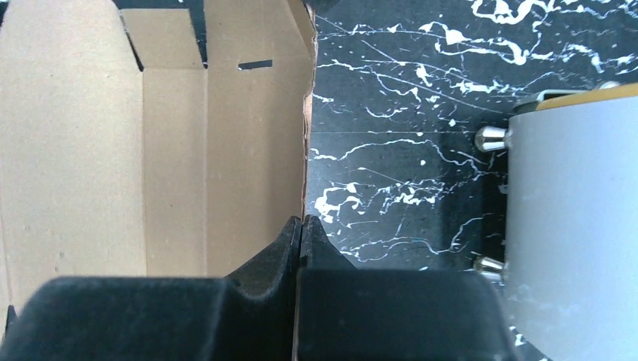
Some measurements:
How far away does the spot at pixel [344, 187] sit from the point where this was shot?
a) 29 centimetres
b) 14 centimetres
a
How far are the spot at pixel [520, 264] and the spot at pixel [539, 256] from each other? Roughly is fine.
3 centimetres.
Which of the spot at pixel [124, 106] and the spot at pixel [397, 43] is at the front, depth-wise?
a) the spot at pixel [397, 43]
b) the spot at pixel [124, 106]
b
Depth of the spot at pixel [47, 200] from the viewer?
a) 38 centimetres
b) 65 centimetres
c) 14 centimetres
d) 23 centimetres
d
